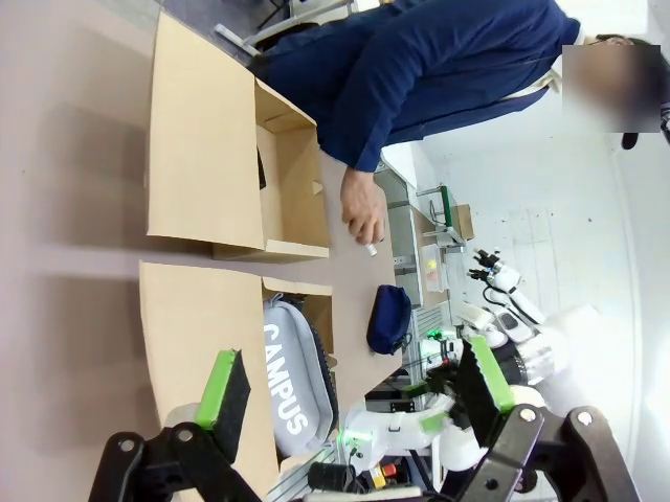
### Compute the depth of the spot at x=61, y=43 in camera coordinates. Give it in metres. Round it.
approx. 0.28 metres

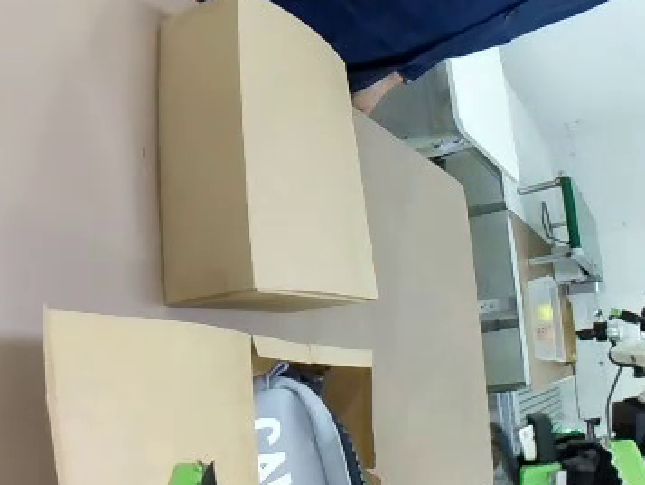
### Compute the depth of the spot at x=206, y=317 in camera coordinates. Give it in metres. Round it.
approx. 0.53 metres

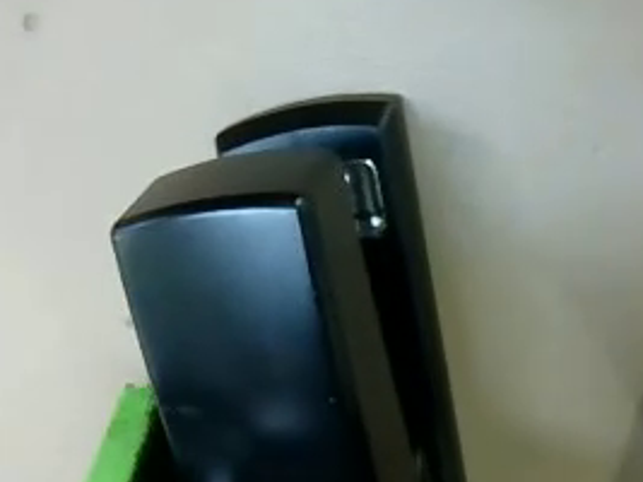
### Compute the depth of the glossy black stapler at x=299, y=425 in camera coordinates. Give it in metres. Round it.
approx. 0.11 metres

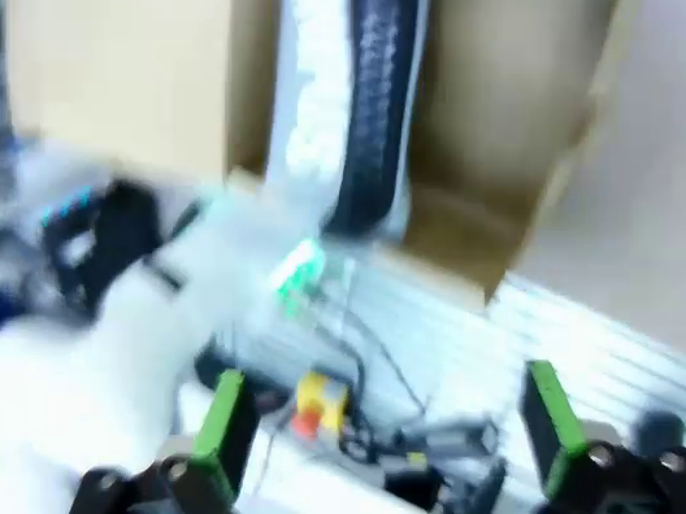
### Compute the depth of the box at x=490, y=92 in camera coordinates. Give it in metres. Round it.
approx. 0.27 metres

